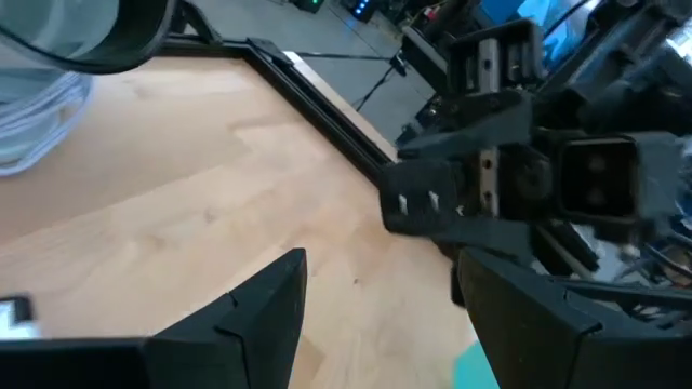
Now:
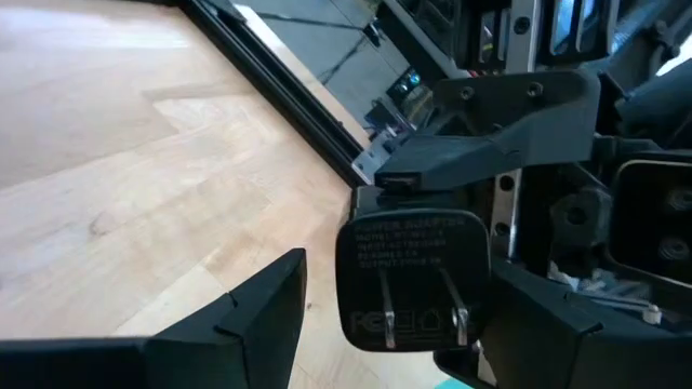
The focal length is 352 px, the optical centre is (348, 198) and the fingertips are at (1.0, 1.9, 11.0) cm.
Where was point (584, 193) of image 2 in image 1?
[533, 166]
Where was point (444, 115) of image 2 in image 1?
[443, 123]
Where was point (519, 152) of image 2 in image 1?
[483, 140]
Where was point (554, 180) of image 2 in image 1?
[517, 160]
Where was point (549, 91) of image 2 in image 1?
[502, 103]
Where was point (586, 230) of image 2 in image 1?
[537, 190]
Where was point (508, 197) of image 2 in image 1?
[489, 173]
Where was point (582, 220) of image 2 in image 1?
[535, 182]
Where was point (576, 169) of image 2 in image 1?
[530, 150]
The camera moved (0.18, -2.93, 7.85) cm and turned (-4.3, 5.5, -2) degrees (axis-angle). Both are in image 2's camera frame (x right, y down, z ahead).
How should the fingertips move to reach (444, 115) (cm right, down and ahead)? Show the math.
Same point in image 1: (443, 123)
Lens distortion: small
With the camera's turn undone = (443, 123) rotated by (4.3, -5.5, 2) degrees = (412, 100)
Shift in x = 412 − 444 = -32 px
Pixels from centre = 412 − 348 = 64 px
Depth = (focal length × move right − pixels from centre × move ahead) / shift = (352 × 0.18 − 64 × 7.85) / (-32) = (63.36 − 502.4) / (-32) = -439.04 / (-32) = 13.7 cm
Right of the camera = (x − centre x) × depth / focal length = (444 − 348) × 13.7 / 352 = 3.7 cm
Down from the camera = (y − centre y) × depth / focal length = (115 − 198) × 13.7 / 352 = -3.2 cm
From the fingertips = (right, down, depth) − fingertips = (3.7, -3.2, 13.7) − (1.0, 1.9, 11.0) = (2.7, -5.1, 2.7) cm
If I closed now, would that point be between the fingertips? no
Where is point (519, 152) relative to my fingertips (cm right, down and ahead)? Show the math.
Same point in image 1: (483, 140)
Lens distortion: small
With the camera's turn undone = (483, 140) rotated by (4.3, -5.5, 2) degrees = (449, 119)
Shift in x = 449 − 519 = -70 px
Pixels from centre = 449 − 348 = 101 px
Depth = (focal length × move right − pixels from centre × move ahead) / shift = (352 × 0.18 − 101 × 7.85) / (-70) = (63.36 − 792.85) / (-70) = -729.49 / (-70) = 10.4 cm
Right of the camera = (x − centre x) × depth / focal length = (519 − 348) × 10.4 / 352 = 5.1 cm
Down from the camera = (y − centre y) × depth / focal length = (152 − 198) × 10.4 / 352 = -1.4 cm
From the fingertips = (right, down, depth) − fingertips = (5.1, -1.4, 10.4) − (1.0, 1.9, 11.0) = (4.1, -3.3, -0.6) cm
If I closed now, would that point be between the fingertips? no
